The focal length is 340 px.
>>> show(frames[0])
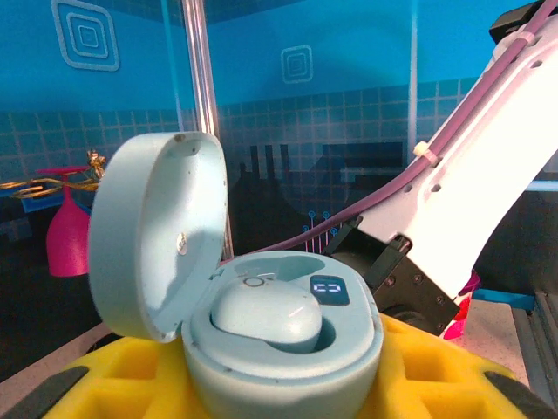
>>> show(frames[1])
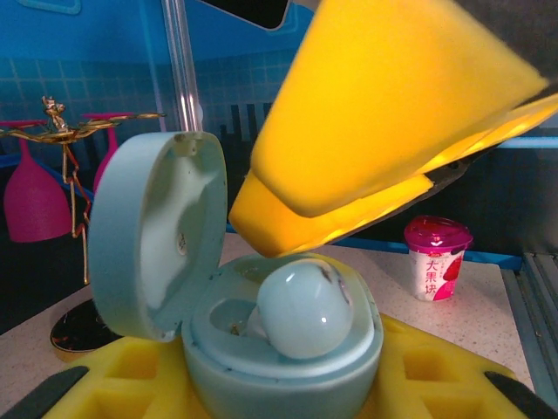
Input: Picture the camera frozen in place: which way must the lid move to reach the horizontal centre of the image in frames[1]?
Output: left
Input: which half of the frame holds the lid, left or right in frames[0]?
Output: left
